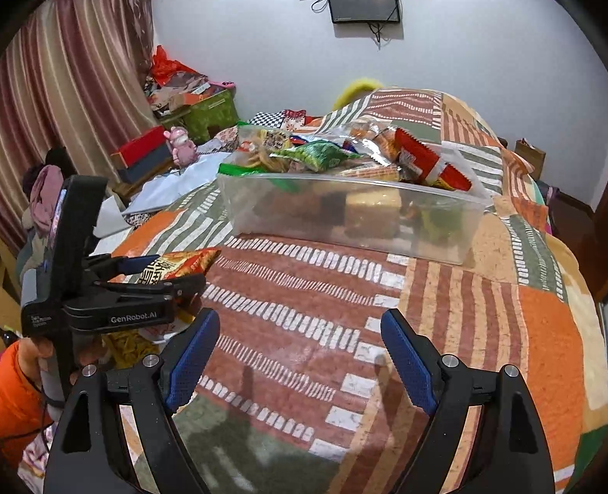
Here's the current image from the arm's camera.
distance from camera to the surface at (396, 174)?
8.9 inches
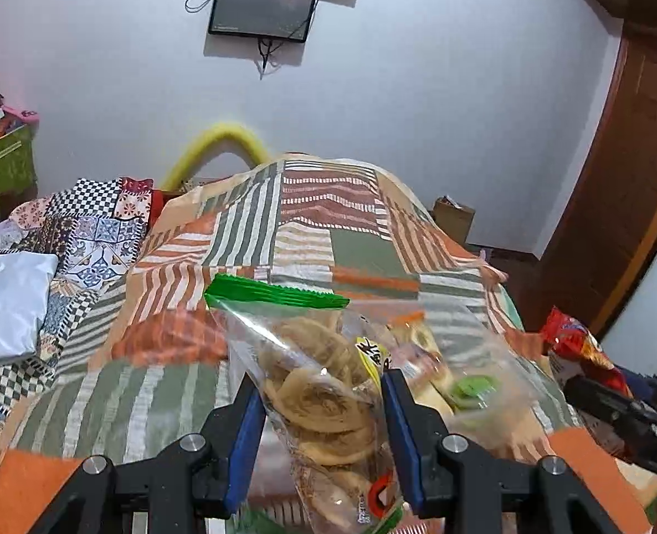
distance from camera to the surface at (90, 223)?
29.3 inches
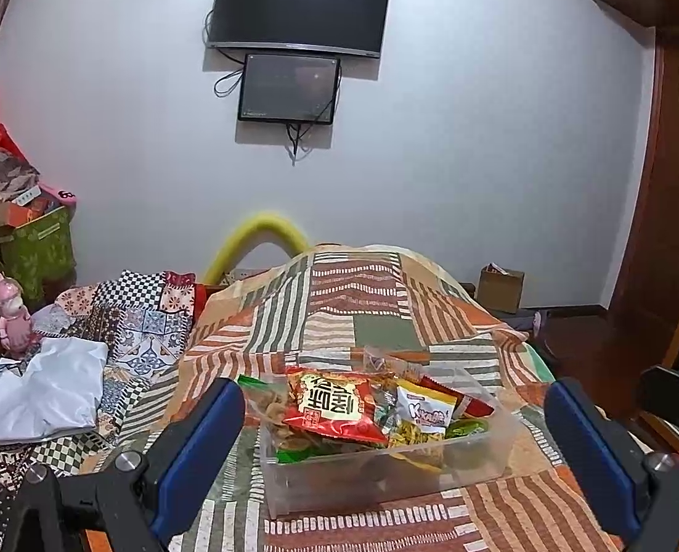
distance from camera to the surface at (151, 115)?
55.8 inches
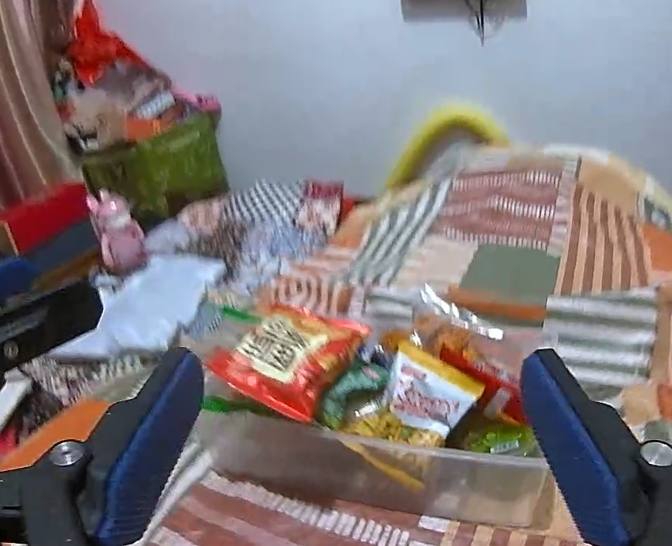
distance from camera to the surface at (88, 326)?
5.8 inches
